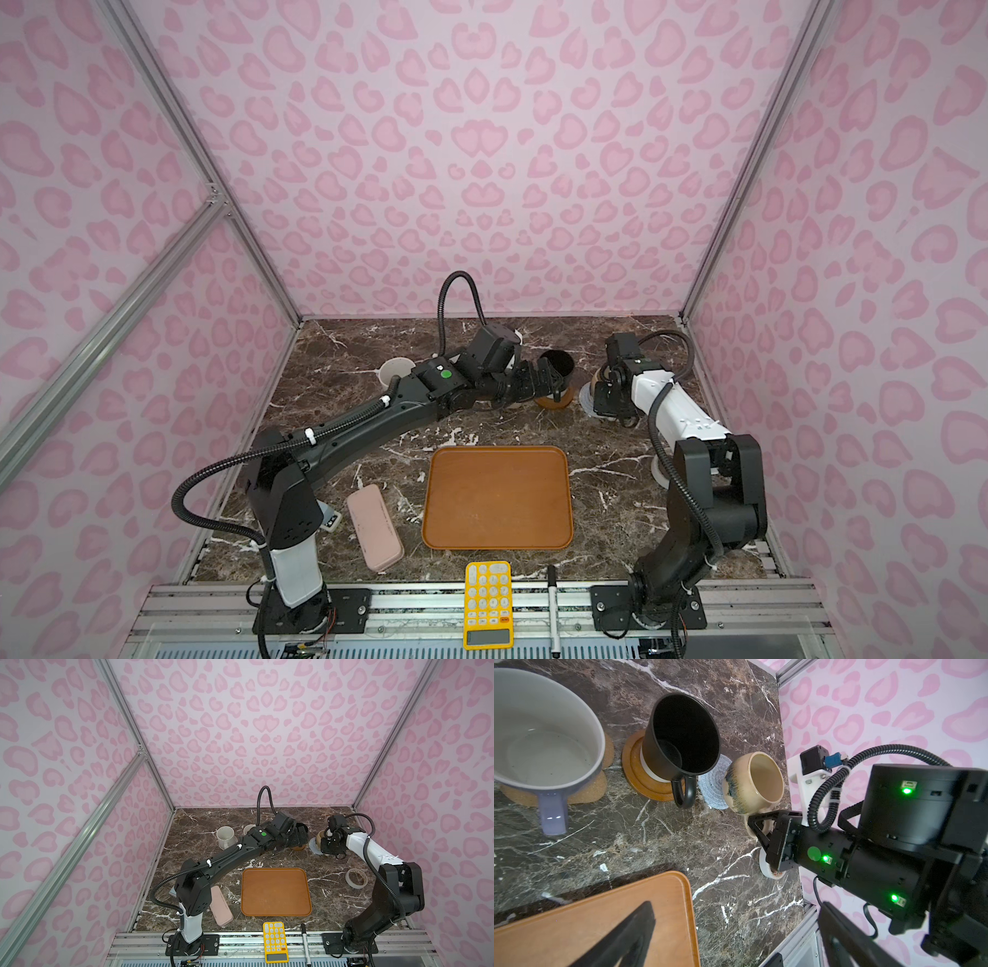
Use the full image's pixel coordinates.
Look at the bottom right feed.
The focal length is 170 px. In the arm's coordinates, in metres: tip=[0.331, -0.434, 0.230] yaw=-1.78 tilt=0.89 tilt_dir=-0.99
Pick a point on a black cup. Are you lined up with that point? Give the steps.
Black cup: pixel (681, 738)
Spot straight below the gripper: (635, 864)
Gap right in the picture ≈ 0.044 m
Gap up in the picture ≈ 0.180 m
Picture right, in the arm's axes = (cos(yaw), sin(yaw)) = (cos(-1.78), sin(-1.78)) = (-0.208, -0.978)
Picture up, in the arm's axes = (-sin(yaw), cos(yaw)) = (0.978, -0.208)
Move = gap right × picture right + gap up × picture up = 0.044 × (-0.208, -0.978) + 0.180 × (0.978, -0.208) = (0.167, -0.080) m
Target = tip + move = (0.331, -0.434) + (0.167, -0.080) = (0.498, -0.514) m
Distance to move = √(0.167² + (-0.080)²) = 0.185 m
Lined up (within 0.02 m)? 0.185 ≥ 0.02, so no
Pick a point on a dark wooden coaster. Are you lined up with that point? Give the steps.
Dark wooden coaster: pixel (635, 776)
Spot straight below the gripper: (635, 864)
Gap right in the picture ≈ -0.008 m
Gap up in the picture ≈ 0.121 m
Picture right, in the arm's axes = (cos(yaw), sin(yaw)) = (cos(-1.78), sin(-1.78)) = (-0.208, -0.978)
Picture up, in the arm's axes = (-sin(yaw), cos(yaw)) = (0.978, -0.208)
Move = gap right × picture right + gap up × picture up = -0.008 × (-0.208, -0.978) + 0.121 × (0.978, -0.208) = (0.120, -0.017) m
Target = tip + move = (0.331, -0.434) + (0.120, -0.017) = (0.451, -0.451) m
Distance to move = √(0.120² + (-0.017)²) = 0.121 m
Lined up (within 0.02 m)? 0.121 ≥ 0.02, so no
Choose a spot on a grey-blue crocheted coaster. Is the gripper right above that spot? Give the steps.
Grey-blue crocheted coaster: pixel (712, 784)
Spot straight below the gripper: (635, 864)
Gap right in the picture ≈ 0.124 m
Gap up in the picture ≈ 0.134 m
Picture right, in the arm's axes = (cos(yaw), sin(yaw)) = (cos(-1.78), sin(-1.78)) = (-0.208, -0.978)
Picture up, in the arm's axes = (-sin(yaw), cos(yaw)) = (0.978, -0.208)
Move = gap right × picture right + gap up × picture up = 0.124 × (-0.208, -0.978) + 0.134 × (0.978, -0.208) = (0.105, -0.149) m
Target = tip + move = (0.331, -0.434) + (0.105, -0.149) = (0.436, -0.583) m
Distance to move = √(0.105² + (-0.149)²) = 0.182 m
Lined up (within 0.02 m)? 0.182 ≥ 0.02, so no
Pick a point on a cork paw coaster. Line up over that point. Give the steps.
Cork paw coaster: pixel (592, 789)
Spot straight below the gripper: (635, 864)
Gap right in the picture ≈ -0.056 m
Gap up in the picture ≈ 0.096 m
Picture right, in the arm's axes = (cos(yaw), sin(yaw)) = (cos(-1.78), sin(-1.78)) = (-0.208, -0.978)
Picture up, in the arm's axes = (-sin(yaw), cos(yaw)) = (0.978, -0.208)
Move = gap right × picture right + gap up × picture up = -0.056 × (-0.208, -0.978) + 0.096 × (0.978, -0.208) = (0.106, 0.035) m
Target = tip + move = (0.331, -0.434) + (0.106, 0.035) = (0.437, -0.399) m
Distance to move = √(0.106² + 0.035²) = 0.112 m
Lined up before the move (within 0.02 m)? 0.112 ≥ 0.02, so no
